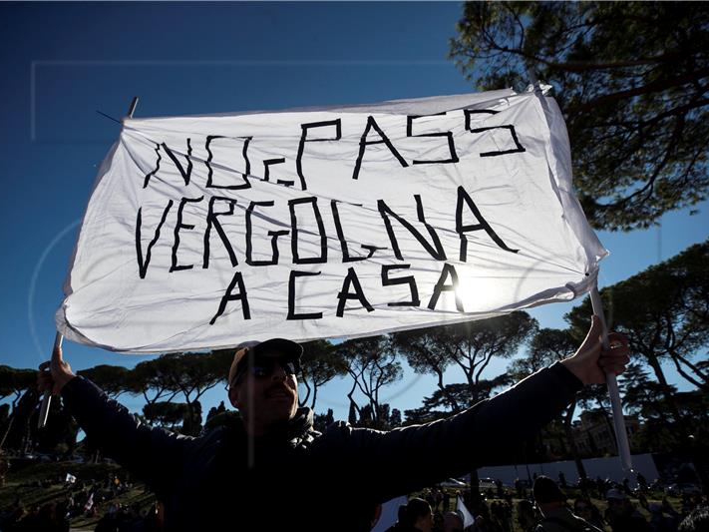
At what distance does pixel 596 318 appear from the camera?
1309mm

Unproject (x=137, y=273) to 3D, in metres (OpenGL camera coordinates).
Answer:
(-1.10, -0.04, -2.18)

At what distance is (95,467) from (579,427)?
64.2m

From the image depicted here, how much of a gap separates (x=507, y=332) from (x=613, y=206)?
1789 centimetres

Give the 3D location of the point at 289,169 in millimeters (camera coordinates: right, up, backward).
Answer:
(-369, 548, -2475)

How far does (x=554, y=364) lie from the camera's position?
1.03 metres

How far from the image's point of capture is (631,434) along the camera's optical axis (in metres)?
43.9

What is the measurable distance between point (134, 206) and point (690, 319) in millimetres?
20132

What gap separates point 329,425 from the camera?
4.09 ft

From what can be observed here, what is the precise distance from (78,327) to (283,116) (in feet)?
5.16

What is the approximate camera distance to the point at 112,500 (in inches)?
777

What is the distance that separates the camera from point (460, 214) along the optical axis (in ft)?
7.15

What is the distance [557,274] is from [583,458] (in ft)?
115

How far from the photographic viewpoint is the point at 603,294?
18060 millimetres

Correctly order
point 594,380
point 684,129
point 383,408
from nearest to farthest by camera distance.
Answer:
point 594,380
point 684,129
point 383,408

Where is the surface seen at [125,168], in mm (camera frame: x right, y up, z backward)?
(-1300, 553, -2446)

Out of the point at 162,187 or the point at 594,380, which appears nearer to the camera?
the point at 594,380

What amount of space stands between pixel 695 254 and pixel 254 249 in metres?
18.5

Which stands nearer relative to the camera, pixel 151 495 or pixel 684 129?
pixel 684 129

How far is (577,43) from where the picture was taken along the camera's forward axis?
5760 millimetres

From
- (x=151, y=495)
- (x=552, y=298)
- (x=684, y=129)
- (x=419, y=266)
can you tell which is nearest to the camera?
(x=552, y=298)

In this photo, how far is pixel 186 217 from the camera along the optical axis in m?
2.34

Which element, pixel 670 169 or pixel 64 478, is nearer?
pixel 670 169
